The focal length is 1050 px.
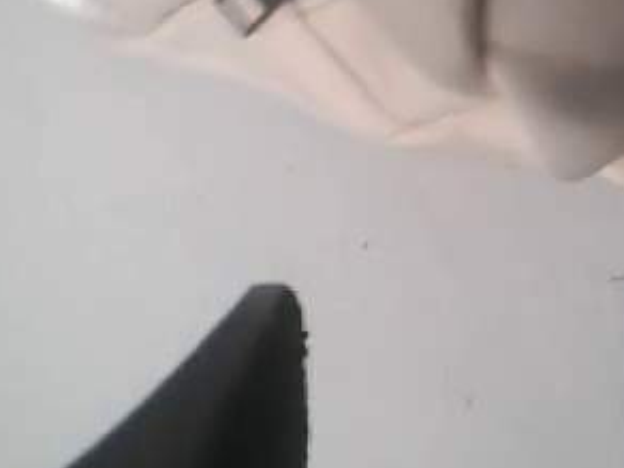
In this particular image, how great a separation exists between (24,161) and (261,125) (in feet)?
0.212

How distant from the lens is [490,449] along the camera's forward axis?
311mm

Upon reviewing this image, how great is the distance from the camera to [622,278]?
0.299 metres

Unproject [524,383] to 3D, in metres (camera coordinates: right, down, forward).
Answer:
(0.061, 0.043, 0.307)

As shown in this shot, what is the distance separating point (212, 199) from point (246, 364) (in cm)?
20.4

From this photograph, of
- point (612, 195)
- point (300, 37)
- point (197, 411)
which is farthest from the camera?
point (612, 195)

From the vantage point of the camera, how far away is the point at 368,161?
0.971ft

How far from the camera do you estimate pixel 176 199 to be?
301 mm

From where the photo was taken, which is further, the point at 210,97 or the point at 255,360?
the point at 210,97

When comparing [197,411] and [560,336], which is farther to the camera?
[560,336]

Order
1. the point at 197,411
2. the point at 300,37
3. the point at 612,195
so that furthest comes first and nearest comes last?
the point at 612,195, the point at 300,37, the point at 197,411

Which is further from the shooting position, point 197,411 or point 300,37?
point 300,37

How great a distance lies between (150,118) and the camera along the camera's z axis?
0.297 meters

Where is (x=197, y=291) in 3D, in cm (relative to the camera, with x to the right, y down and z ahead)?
(-3.1, 1.5, 30.6)

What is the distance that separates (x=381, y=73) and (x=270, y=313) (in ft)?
0.364

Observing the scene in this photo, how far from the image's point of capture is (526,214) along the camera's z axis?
29.7 centimetres

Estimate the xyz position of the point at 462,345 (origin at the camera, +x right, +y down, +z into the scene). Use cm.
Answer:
(4.3, 3.2, 30.5)

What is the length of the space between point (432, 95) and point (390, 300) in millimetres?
108

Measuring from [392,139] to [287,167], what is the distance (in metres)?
0.072

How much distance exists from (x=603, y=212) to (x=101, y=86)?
14.4 cm

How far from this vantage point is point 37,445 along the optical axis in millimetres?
318

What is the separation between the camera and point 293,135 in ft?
0.970

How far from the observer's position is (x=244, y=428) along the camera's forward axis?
0.311 ft
